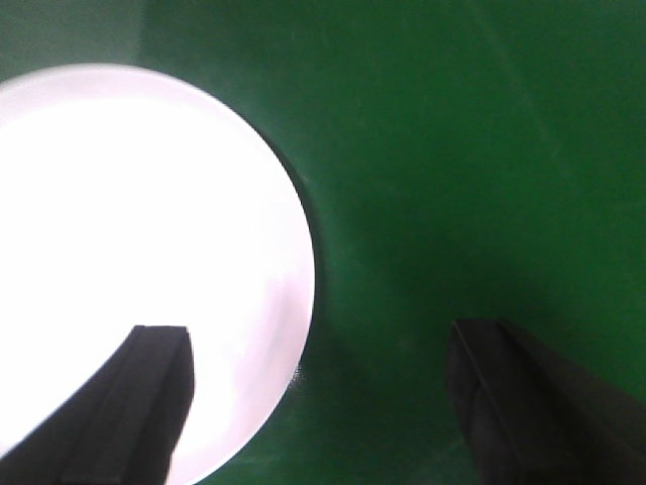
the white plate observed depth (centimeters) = 22.5
